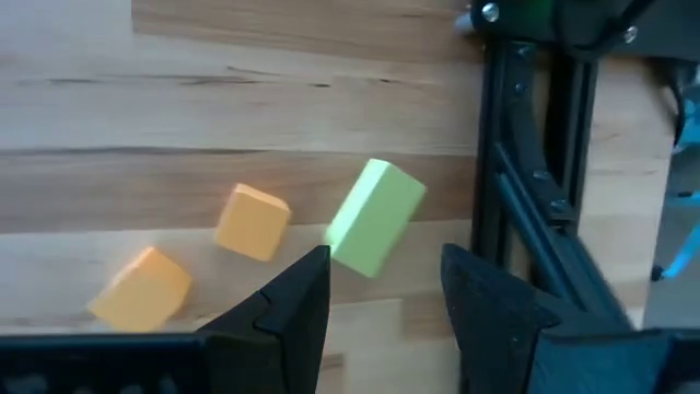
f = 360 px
Query: Depth ordering question: the spot at (338, 336) in front of the spot at (172, 257) relative to the camera?
[A] Yes
[B] No
Result: [B] No
Query: Which is closer: the spot at (450, 65), the spot at (132, 176)?
[A] the spot at (132, 176)
[B] the spot at (450, 65)
Result: [A] the spot at (132, 176)
Query: Give the depth of the spot at (230, 95) relative to the camera.
[A] 7.5 inches
[B] 13.4 inches
Result: [A] 7.5 inches
Query: Say the depth of the spot at (521, 152).
[A] 35.7 inches
[B] 22.1 inches
[C] 13.7 inches
[D] 8.5 inches
Result: [D] 8.5 inches
Query: Tell me how far into the scene the spot at (448, 333) sits, measured from the camera.
[A] 18.6 inches
[B] 34.0 inches
[C] 10.1 inches
Result: [C] 10.1 inches
Query: What's the as-the-crow-flies distance from the spot at (172, 257) to the spot at (521, 152)?
[A] 8.4 inches
[B] 5.4 inches
[C] 12.9 inches
Result: [A] 8.4 inches
